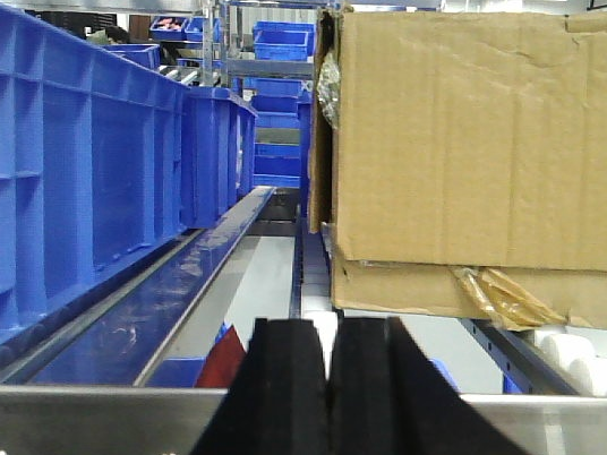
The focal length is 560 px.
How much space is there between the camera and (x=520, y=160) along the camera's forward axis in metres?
0.333

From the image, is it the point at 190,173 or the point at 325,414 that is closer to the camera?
the point at 325,414

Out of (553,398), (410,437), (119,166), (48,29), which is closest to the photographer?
(410,437)

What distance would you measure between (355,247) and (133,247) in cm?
21.3

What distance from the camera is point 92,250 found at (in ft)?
1.213

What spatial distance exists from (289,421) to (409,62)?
29.2cm

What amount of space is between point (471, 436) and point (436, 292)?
28.7cm

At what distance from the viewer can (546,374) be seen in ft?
0.992

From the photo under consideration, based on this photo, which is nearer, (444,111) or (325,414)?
(325,414)

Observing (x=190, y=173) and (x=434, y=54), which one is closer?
(x=434, y=54)

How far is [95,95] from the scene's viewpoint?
0.366 metres

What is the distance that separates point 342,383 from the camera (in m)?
0.090

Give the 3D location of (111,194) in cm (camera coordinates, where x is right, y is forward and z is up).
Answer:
(-13.9, 41.5, 2.5)

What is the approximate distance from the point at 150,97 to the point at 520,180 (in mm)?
307

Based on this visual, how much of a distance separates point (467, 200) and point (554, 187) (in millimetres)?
52

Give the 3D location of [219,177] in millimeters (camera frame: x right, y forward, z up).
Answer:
(-99, 666, 60)

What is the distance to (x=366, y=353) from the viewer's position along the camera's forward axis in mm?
98

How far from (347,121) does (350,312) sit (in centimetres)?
12.4

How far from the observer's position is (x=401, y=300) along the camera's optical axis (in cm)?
35.8

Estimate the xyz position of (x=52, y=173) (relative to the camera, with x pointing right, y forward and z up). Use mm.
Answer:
(-139, 320, 30)

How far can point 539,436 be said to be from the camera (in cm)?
21.1

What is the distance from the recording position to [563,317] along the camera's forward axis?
0.344 meters

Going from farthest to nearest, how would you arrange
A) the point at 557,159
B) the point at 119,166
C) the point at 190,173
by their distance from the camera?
the point at 190,173
the point at 119,166
the point at 557,159
